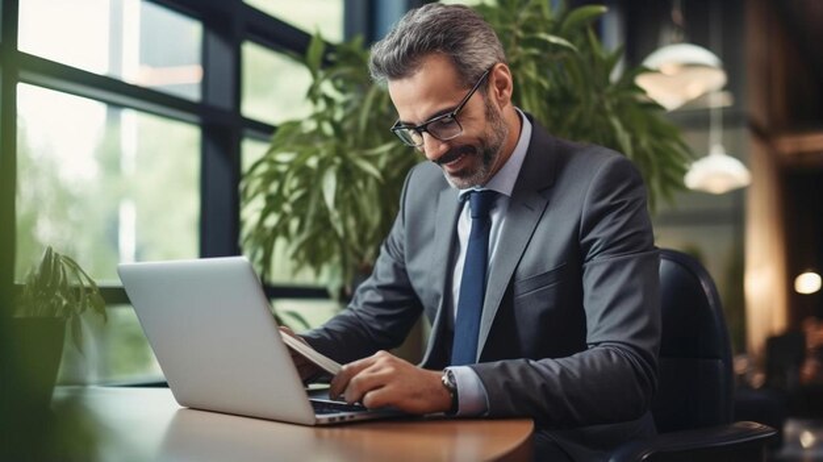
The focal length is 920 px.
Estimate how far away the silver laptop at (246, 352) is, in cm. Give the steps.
Opposite edges: (117, 269), (393, 414)
True size ≈ 42.4 cm
Size in the image = sqrt((393 - 117)^2 + (414 - 269)^2) = 312 px
Distance from the camera = focal length * true size / size in the image = 920 * 42.4 / 312 = 125.0 cm
